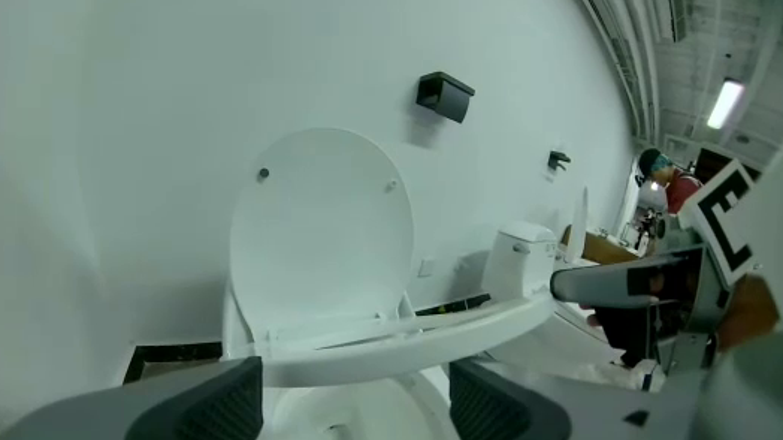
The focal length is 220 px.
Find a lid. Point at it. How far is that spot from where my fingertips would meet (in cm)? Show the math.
Where the fingertips would meet: at (377, 351), depth ~ 11.0 cm
Lid: at (322, 231), depth ~ 41.9 cm
Forward = object depth - fingertip depth = 41.9 - 11.0 = 30.9 cm
Right of the fingertips ~ -8.3 cm
Down from the fingertips ~ -8.6 cm
Straight-line distance = sqrt(forward**2 + right**2 + down**2) = sqrt(30.9**2 + (-8.3)**2 + (-8.6)**2) = 33.1 cm
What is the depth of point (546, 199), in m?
1.347
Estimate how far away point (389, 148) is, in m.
0.740
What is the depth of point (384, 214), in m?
0.465
